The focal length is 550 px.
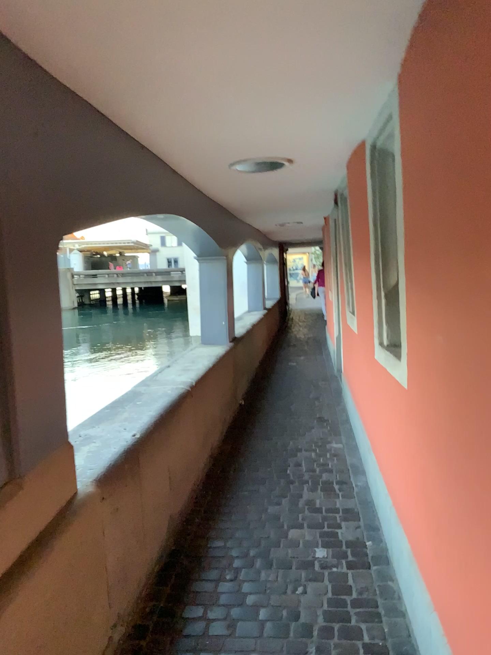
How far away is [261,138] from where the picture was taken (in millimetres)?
2635

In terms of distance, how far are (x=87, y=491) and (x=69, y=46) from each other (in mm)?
1447

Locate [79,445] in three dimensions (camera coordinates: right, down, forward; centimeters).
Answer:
(-71, 54, 235)

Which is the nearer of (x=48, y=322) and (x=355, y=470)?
(x=48, y=322)

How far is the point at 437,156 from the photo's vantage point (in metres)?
1.43

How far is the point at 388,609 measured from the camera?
2.20 m

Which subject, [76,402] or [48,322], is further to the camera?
[76,402]

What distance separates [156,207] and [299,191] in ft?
6.06

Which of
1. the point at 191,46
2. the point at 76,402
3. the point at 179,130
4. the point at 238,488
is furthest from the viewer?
the point at 238,488

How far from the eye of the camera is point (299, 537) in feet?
9.17

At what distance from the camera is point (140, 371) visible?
13.0 feet

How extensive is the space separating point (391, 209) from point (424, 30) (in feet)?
4.11

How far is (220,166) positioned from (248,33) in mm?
1753

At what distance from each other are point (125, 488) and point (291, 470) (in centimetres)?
170

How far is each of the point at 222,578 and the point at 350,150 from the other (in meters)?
2.28

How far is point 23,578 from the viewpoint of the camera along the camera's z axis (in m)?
1.40

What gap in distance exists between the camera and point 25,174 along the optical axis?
156 centimetres

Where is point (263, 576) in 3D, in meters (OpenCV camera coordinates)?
(0.09, 1.16, 2.47)

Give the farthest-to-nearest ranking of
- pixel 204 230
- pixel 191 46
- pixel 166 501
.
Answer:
pixel 204 230, pixel 166 501, pixel 191 46

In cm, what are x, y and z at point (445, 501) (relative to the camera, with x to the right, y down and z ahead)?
(58, 52, 157)

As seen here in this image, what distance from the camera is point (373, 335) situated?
315 cm

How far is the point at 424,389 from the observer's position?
172 centimetres

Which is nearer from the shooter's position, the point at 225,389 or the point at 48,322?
the point at 48,322
